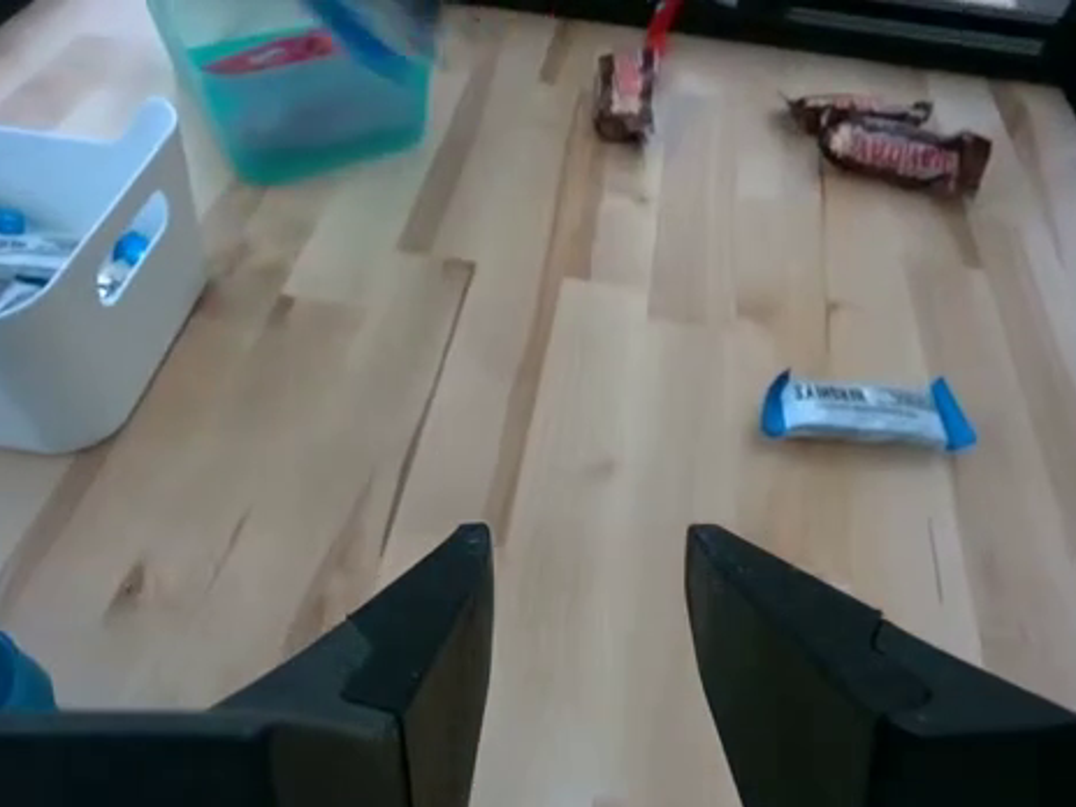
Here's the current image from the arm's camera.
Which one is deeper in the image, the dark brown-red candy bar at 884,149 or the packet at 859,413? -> the dark brown-red candy bar
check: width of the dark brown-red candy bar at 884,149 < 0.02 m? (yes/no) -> no
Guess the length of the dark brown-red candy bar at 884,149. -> ~9.3 cm
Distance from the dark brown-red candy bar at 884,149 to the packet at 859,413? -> ~20.6 cm
